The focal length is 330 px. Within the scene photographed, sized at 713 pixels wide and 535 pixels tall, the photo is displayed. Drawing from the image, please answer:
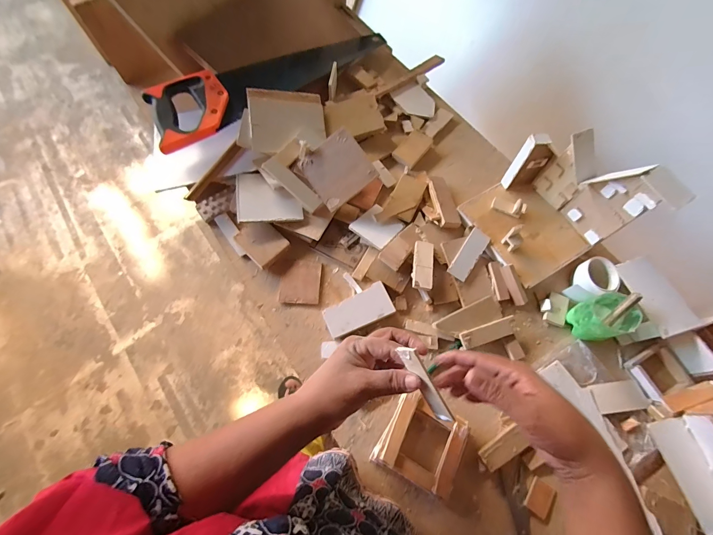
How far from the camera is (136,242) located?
4.835ft

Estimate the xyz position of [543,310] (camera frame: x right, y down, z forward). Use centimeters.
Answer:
(29.1, 6.7, 50.5)

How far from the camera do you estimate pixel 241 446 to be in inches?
11.95

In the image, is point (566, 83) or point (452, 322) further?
point (566, 83)

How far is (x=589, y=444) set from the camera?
0.844ft

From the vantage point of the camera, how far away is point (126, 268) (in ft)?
4.600

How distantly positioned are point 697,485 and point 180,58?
99.5 centimetres

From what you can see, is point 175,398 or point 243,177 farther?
point 175,398

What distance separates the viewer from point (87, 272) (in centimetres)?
140.9

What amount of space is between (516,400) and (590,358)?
289 millimetres

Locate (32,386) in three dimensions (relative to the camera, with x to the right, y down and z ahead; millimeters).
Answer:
(-1227, 450, 1232)

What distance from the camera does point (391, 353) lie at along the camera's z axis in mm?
323

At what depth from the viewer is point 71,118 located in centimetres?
163.7

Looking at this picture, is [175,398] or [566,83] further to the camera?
[175,398]

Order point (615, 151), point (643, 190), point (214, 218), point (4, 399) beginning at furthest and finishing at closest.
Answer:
point (4, 399), point (615, 151), point (214, 218), point (643, 190)

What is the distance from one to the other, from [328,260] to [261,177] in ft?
0.618

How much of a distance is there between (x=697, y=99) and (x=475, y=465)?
0.950m

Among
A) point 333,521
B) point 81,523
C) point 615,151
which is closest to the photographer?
point 81,523

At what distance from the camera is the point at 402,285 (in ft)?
1.664

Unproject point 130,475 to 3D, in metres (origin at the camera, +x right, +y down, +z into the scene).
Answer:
(-0.199, 0.183, 0.287)

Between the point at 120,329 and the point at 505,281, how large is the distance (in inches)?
57.09

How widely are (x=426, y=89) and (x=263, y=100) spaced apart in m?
0.344

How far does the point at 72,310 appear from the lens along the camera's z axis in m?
1.337
